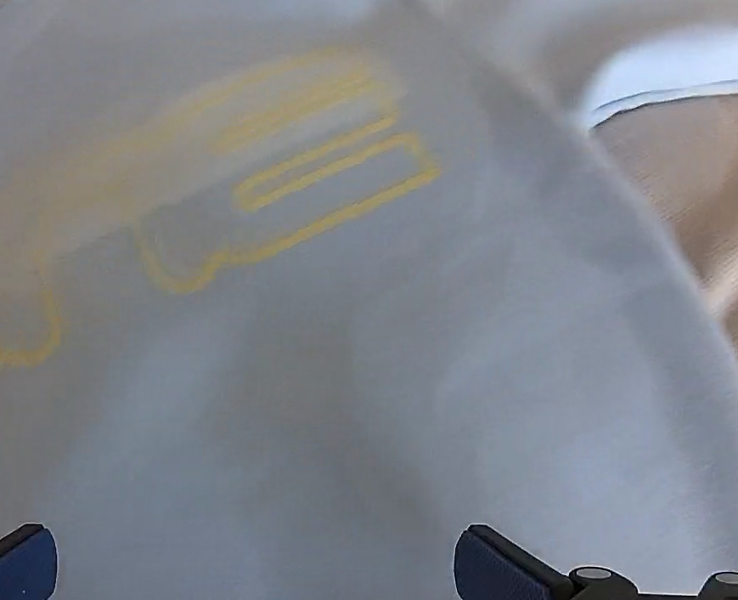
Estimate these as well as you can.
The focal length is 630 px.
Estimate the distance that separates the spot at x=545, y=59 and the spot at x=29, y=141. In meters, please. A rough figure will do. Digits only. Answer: 0.20
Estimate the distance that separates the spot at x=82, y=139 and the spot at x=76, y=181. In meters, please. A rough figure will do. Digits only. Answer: 0.02
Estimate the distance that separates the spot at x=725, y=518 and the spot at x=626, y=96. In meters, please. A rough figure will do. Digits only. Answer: 0.15
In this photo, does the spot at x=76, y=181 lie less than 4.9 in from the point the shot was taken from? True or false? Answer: False
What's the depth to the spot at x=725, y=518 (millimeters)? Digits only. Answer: 157
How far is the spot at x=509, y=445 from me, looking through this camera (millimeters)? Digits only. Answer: 168
